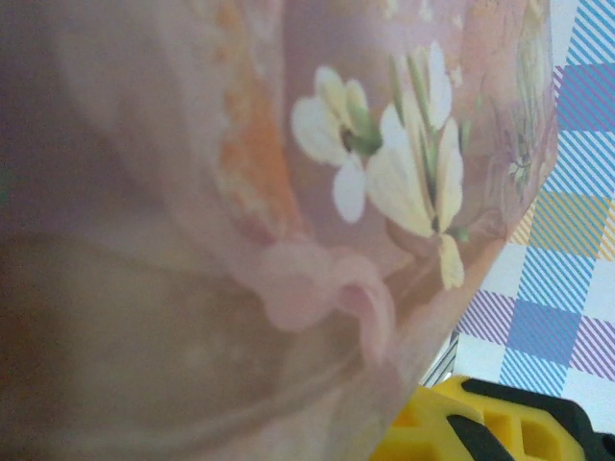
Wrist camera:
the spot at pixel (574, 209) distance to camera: 0.540 m.
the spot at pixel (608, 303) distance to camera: 0.533 m.
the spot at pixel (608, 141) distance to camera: 0.507 m.
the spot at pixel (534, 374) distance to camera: 0.603 m.
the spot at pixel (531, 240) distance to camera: 0.578 m.
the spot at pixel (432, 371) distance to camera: 0.563 m.
